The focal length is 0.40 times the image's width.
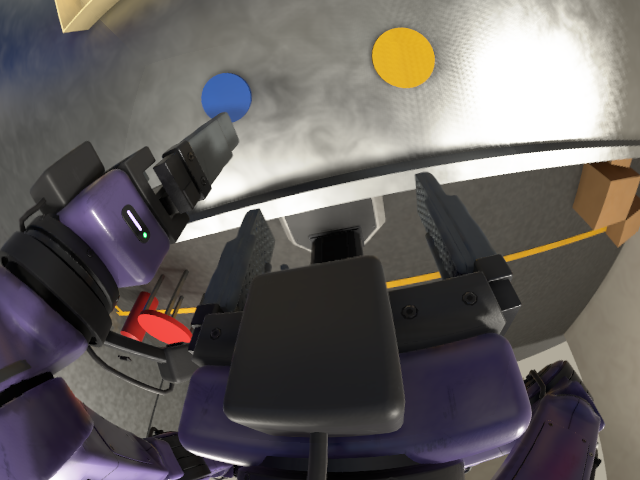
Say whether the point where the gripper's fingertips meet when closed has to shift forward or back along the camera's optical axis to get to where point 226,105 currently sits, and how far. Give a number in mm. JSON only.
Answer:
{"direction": "forward", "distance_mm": 134}

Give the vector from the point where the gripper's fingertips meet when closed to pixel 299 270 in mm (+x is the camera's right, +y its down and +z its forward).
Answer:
(-17, 26, -99)

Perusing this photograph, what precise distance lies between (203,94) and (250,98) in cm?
6.6

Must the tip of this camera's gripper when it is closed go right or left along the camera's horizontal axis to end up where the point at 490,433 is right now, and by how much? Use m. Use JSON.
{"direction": "right", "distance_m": 0.024}

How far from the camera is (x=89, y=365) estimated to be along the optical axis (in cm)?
176.8

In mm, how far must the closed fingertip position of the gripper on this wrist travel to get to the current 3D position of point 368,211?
984

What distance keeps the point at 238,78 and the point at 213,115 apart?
6.2 cm

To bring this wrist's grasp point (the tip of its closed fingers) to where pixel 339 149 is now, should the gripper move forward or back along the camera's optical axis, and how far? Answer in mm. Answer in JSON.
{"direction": "forward", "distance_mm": 180}

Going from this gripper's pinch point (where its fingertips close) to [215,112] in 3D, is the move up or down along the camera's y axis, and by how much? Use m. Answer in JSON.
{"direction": "up", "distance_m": 0.151}

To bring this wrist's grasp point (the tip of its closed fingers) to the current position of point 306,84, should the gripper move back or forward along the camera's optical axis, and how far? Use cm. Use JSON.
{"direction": "forward", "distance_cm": 12.4}

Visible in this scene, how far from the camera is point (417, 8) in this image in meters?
0.20

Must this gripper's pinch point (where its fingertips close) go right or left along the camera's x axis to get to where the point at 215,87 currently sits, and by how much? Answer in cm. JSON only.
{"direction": "left", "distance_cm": 14.7}

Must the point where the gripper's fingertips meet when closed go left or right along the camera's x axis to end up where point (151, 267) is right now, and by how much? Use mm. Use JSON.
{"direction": "left", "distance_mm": 86}

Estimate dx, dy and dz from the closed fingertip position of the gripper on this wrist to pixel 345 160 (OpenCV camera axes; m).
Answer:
(0.023, -0.092, 0.191)

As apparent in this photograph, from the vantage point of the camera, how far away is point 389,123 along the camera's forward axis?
309 mm

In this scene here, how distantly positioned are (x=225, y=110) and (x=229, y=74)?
50 millimetres

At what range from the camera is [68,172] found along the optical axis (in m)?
0.08

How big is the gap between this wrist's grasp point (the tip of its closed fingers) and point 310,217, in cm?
99.2

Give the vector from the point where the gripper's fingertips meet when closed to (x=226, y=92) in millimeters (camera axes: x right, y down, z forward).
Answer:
(-132, -170, 122)

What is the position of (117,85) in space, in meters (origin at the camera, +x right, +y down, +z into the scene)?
(-0.307, -0.234, 0.255)
